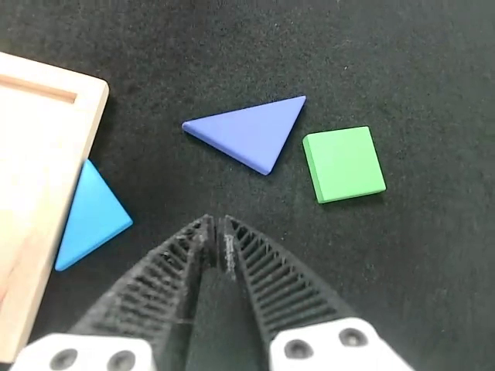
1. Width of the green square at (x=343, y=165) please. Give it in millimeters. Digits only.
37
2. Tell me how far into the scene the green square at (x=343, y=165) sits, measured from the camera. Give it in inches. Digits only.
7.0
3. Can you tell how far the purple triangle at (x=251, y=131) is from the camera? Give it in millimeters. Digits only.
173
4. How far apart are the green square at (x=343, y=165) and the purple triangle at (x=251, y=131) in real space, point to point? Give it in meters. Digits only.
0.050
